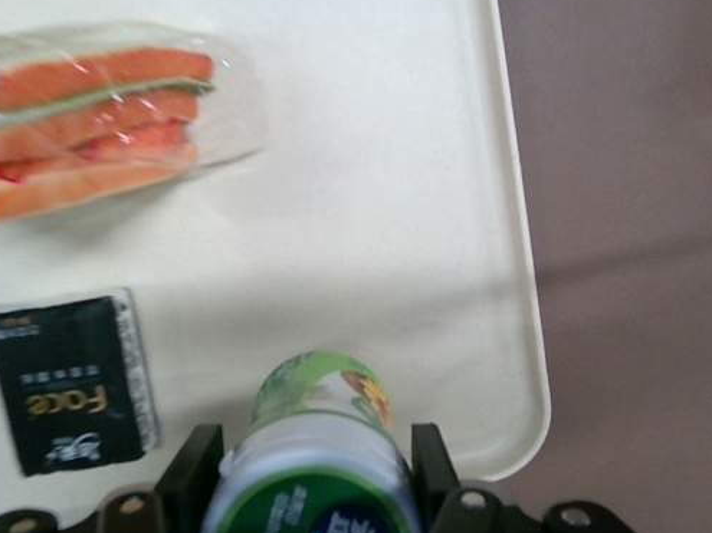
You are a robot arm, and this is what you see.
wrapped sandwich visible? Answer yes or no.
yes
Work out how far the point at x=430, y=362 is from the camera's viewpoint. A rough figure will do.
26 centimeters
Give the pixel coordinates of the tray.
x=366, y=96
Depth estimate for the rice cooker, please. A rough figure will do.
not visible
